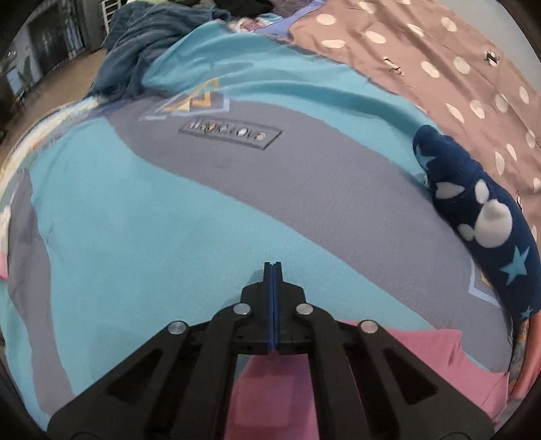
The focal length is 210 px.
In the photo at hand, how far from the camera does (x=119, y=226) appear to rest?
18.3 cm

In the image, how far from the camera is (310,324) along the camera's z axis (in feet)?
0.231

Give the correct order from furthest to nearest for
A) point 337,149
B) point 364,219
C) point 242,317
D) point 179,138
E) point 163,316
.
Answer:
point 179,138 → point 337,149 → point 364,219 → point 163,316 → point 242,317

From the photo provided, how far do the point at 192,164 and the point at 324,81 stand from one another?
0.258 meters

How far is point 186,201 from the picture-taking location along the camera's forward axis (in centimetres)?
17.6

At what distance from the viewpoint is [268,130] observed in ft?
0.703

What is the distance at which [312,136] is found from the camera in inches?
8.08

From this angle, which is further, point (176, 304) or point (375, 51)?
point (375, 51)

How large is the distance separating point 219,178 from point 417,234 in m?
0.185

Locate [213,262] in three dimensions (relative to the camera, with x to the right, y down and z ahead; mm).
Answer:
(-38, 32, 131)

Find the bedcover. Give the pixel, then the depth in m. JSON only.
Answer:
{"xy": [169, 220], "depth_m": 0.165}

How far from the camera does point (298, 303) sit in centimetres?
8.6

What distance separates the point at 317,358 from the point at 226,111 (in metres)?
0.294

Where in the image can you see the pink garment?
[271,389]

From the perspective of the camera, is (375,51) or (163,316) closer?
(163,316)

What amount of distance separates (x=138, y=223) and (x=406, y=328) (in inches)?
9.82

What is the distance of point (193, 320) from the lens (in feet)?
0.355

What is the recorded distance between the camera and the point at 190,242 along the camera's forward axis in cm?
14.4

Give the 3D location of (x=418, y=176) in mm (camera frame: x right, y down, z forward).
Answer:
(189, -49, 216)
